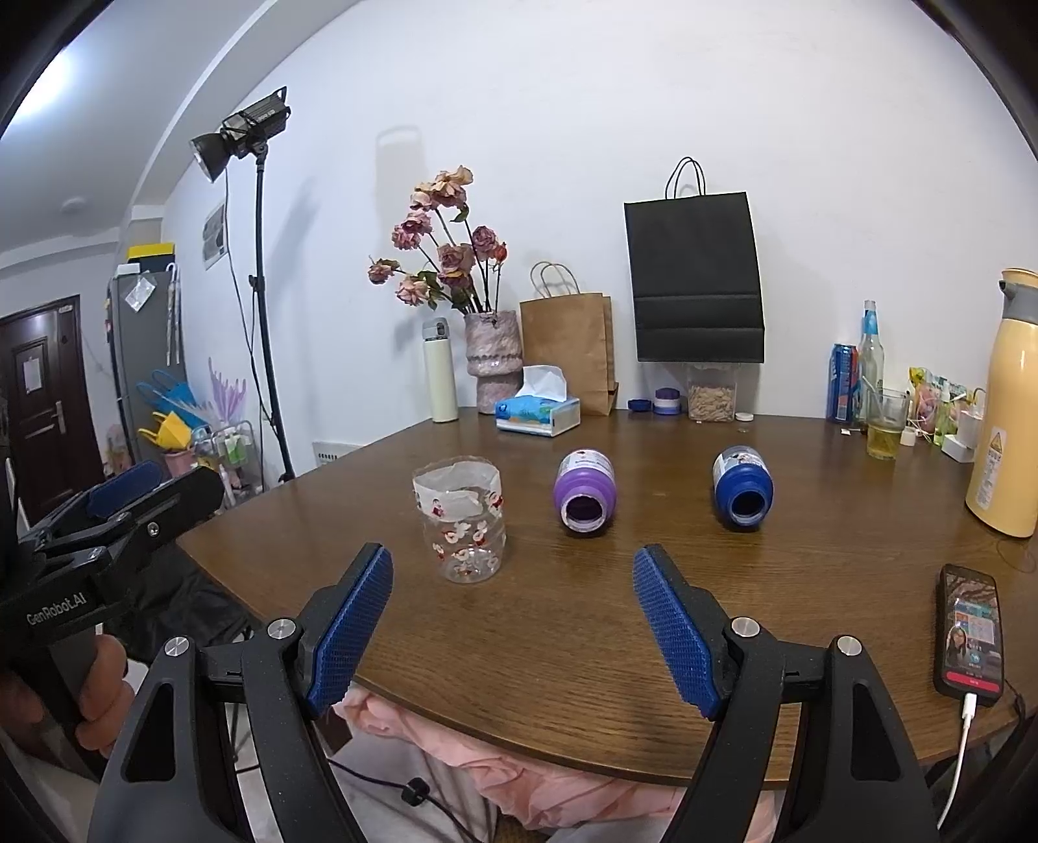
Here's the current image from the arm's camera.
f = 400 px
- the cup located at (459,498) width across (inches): 2.6
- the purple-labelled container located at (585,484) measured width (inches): 2.4
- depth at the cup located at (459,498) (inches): 11.5
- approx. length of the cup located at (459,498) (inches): 4.4
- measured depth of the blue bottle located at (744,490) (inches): 12.9
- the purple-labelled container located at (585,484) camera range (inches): 14.5
